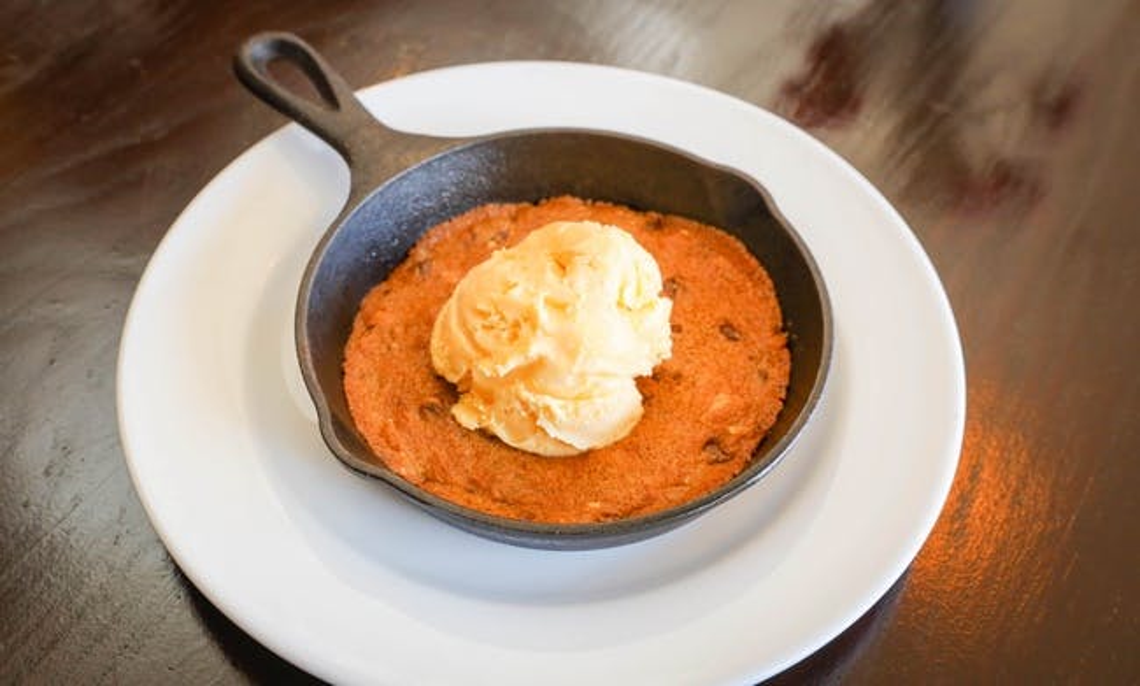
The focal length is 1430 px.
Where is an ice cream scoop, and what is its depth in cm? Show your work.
Position in the image: (555, 339)
Opposite edges: (465, 427), (644, 250)
Size in pixels = √((644 - 465)² + (427 - 250)²) = 252 px
True size ≈ 7.3 cm
Depth = focal length · true size / size in pixels = 1430 · 7.3 / 252 = 41.4 cm
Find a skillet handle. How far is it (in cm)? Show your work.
Position in the image: (304, 111)
Opposite edges: (246, 41), (374, 148)
Size in pixels = √((374 - 246)² + (148 - 41)²) = 167 px
True size ≈ 5.4 cm
Depth = focal length · true size / size in pixels = 1430 · 5.4 / 167 = 46.2 cm
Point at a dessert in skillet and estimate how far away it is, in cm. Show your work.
Position in the image: (569, 362)
Opposite edges: (344, 369), (786, 351)
Size in pixels = √((786 - 344)² + (369 - 351)²) = 442 px
True size ≈ 12.9 cm
Depth = focal length · true size / size in pixels = 1430 · 12.9 / 442 = 41.7 cm
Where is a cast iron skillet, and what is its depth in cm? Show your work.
Position in the image: (513, 176)
Opposite edges: (234, 65), (823, 371)
Size in pixels = √((823 - 234)² + (371 - 65)²) = 664 px
True size ≈ 20.8 cm
Depth = focal length · true size / size in pixels = 1430 · 20.8 / 664 = 44.8 cm
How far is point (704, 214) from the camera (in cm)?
45.7
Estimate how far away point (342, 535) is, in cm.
38.8
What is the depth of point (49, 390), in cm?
43.7
